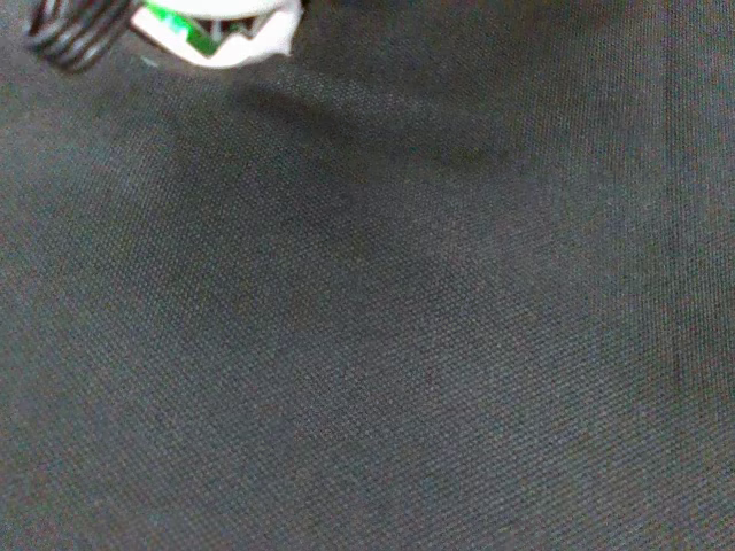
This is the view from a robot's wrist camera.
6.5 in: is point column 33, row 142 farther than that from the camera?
nope
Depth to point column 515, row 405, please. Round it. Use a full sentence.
The camera's distance to point column 515, row 405 comes out to 4 in.
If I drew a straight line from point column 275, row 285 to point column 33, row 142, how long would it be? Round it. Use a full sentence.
A string stretched from point column 275, row 285 to point column 33, row 142 would measure 2 in.
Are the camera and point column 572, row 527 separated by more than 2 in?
yep
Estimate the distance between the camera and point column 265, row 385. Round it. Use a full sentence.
From the look of it, point column 265, row 385 is 4 in from the camera.
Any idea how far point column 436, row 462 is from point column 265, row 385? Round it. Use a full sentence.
The Euclidean distance from point column 436, row 462 to point column 265, row 385 measures 1 in.
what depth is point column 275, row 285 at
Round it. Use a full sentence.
Along the camera's viewing axis, point column 275, row 285 is 4 in out.
